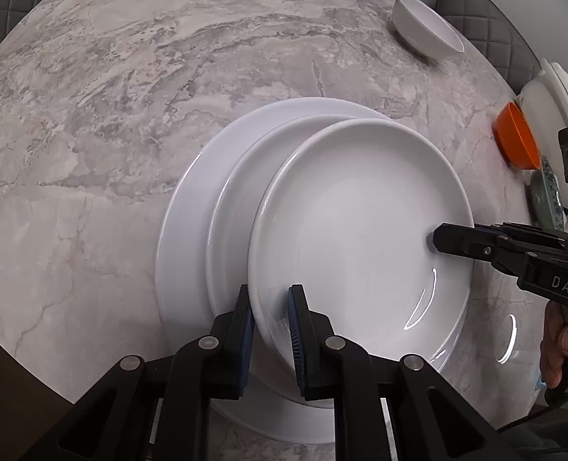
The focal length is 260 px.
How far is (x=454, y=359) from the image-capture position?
0.602ft

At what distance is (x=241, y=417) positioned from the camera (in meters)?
0.10

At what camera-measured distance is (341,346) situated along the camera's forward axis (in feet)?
0.24

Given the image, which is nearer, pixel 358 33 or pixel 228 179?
pixel 228 179

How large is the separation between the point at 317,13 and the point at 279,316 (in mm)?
299

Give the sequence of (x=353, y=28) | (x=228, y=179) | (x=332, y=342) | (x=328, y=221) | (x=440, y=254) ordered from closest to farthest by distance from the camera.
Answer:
(x=332, y=342)
(x=228, y=179)
(x=328, y=221)
(x=440, y=254)
(x=353, y=28)

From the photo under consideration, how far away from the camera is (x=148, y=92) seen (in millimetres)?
145

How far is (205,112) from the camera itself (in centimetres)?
15.4

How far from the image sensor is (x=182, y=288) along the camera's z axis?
108mm

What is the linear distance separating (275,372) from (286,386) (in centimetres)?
1.1

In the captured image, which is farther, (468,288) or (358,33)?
(358,33)

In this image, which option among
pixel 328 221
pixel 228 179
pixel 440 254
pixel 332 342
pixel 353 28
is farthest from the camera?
pixel 353 28

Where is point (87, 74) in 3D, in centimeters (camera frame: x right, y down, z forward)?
(-15.6, -12.6, 13.1)

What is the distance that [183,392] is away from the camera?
0.05m

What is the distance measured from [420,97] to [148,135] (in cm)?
26.4

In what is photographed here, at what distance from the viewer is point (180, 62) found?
6.10 inches

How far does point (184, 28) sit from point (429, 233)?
0.26m

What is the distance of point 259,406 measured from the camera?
4.32 inches

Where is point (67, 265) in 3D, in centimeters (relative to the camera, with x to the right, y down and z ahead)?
(-13.2, 2.2, 11.5)

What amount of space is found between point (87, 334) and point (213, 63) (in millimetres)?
210

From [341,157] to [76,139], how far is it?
0.573 feet

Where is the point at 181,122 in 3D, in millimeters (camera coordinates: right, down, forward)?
(-66, -71, 149)

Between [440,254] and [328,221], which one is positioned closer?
[328,221]
